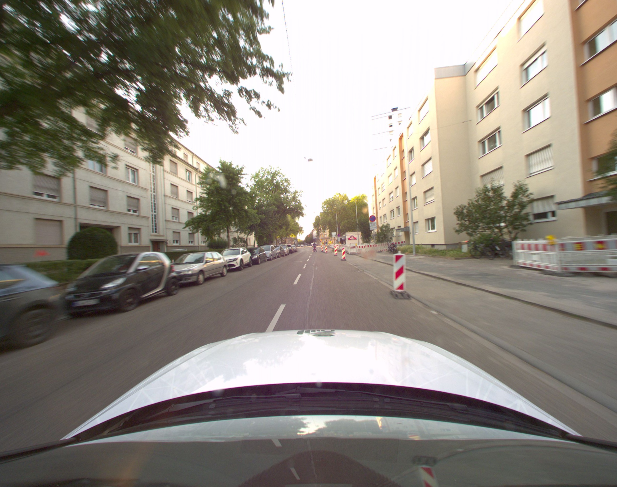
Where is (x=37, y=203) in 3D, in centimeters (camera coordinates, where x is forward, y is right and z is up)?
(1487, -1777, 245)

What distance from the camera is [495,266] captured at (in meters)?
9.98

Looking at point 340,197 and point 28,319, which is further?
point 340,197

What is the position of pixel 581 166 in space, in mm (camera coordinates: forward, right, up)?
(11102, 12926, 3587)

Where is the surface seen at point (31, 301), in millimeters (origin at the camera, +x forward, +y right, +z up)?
(3883, -4731, -981)

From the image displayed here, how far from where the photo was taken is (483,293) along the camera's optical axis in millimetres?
6016

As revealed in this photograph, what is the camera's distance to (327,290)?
745 centimetres

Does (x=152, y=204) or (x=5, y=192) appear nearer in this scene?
(x=5, y=192)

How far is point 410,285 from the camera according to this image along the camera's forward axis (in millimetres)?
7670

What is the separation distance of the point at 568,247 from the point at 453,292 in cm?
429

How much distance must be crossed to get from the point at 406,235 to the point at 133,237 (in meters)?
31.2

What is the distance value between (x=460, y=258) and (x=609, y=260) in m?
5.91

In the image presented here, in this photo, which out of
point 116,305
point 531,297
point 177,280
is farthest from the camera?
point 177,280

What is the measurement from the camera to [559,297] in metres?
5.03

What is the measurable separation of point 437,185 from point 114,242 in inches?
956

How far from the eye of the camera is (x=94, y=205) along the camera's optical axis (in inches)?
763

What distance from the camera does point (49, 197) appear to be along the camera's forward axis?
16.1 meters

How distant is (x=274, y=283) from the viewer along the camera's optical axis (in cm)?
902

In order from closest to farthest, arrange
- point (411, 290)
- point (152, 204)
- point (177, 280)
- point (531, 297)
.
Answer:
point (531, 297), point (411, 290), point (177, 280), point (152, 204)

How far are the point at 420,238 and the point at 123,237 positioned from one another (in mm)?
29542

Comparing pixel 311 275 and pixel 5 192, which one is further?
pixel 5 192

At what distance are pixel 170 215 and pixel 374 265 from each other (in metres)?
26.1

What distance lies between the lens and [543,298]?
16.6 ft
